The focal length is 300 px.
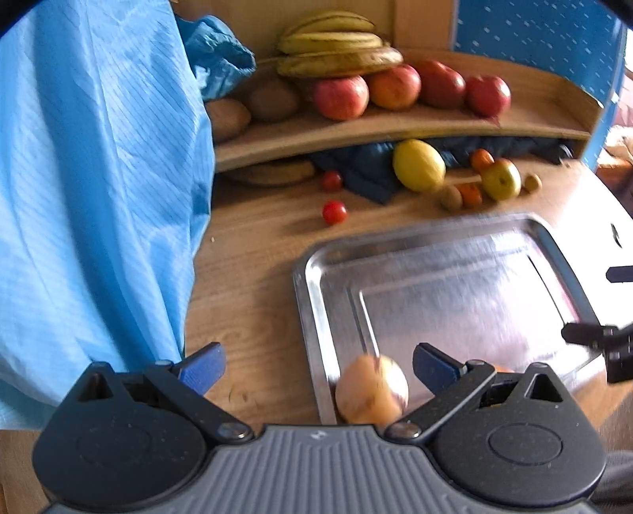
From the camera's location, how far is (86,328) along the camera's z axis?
14.8 cm

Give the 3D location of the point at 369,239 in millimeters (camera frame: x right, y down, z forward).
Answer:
(46, -32, 267)

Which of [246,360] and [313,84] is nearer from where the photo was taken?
[246,360]

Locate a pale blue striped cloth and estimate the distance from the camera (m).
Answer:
(91, 178), 0.128 m

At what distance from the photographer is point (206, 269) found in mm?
277

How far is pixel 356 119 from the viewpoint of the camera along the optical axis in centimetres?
29.9

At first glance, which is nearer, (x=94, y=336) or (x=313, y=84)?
(x=94, y=336)

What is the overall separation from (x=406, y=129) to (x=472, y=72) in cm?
19.8

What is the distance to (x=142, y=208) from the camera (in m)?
0.218

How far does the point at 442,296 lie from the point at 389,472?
22.3 centimetres

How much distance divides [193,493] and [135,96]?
0.892ft

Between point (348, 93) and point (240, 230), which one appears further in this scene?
point (240, 230)

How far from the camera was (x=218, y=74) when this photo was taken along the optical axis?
0.785ft

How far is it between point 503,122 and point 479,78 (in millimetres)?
69

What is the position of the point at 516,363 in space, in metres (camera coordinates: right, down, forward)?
(0.171, 0.079, 0.204)

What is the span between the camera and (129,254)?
15.2cm

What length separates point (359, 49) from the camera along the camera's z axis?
0.768 feet

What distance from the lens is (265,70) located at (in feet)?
0.908
